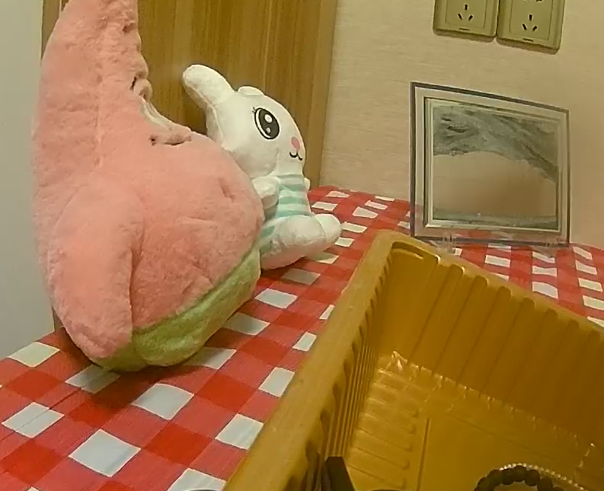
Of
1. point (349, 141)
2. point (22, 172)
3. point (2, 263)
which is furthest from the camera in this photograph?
point (349, 141)

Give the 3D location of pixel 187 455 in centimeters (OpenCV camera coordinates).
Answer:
(-5.8, 10.5, 26.8)

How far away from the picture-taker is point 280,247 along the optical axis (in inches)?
18.33

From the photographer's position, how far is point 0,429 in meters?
0.262

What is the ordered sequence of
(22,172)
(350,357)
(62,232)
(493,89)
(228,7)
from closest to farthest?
(350,357) → (62,232) → (22,172) → (228,7) → (493,89)

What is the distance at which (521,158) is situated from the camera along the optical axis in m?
0.633

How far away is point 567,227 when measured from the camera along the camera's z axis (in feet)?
2.139

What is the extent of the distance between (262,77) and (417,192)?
0.690 feet

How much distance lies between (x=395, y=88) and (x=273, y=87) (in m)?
0.211

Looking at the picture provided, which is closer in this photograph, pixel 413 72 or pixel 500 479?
pixel 500 479

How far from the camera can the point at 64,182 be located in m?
0.295

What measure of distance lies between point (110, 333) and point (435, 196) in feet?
1.447

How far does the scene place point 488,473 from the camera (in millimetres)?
246

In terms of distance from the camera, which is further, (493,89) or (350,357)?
(493,89)

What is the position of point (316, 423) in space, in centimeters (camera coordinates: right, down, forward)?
(0.4, 4.8, 14.8)

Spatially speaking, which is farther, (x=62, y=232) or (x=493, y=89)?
(x=493, y=89)

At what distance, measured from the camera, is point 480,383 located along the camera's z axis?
1.046ft

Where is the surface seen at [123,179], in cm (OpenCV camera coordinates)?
(-9.4, -3.7, 28.8)

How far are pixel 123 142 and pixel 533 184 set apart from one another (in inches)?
19.85

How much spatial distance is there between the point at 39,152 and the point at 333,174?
56.5 cm

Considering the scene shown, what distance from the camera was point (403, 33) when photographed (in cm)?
73.9

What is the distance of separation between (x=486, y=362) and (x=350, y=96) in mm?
555

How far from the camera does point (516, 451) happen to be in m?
0.275
